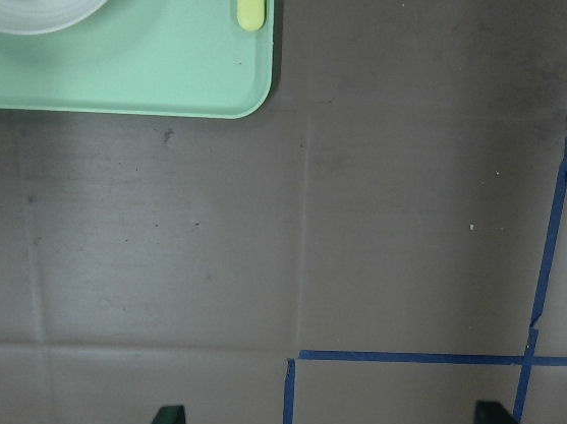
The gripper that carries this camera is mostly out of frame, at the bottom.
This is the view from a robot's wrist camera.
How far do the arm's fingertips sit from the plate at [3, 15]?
41.0 cm.

